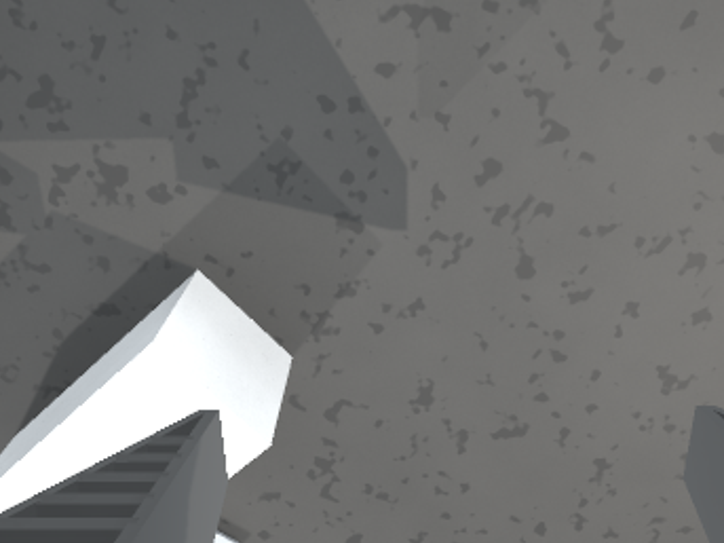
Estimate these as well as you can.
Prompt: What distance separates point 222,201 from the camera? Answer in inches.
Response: Point 222,201 sits about 7.0 inches away.

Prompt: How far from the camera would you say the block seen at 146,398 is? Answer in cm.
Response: I'd say 15.4 centimetres.

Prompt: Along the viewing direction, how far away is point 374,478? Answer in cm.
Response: It's about 20.8 centimetres away.

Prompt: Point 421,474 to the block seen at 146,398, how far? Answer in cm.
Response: It's about 8.8 centimetres.

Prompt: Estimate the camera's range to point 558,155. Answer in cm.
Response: Close to 17.0 centimetres.

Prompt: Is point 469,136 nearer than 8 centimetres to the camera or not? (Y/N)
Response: N

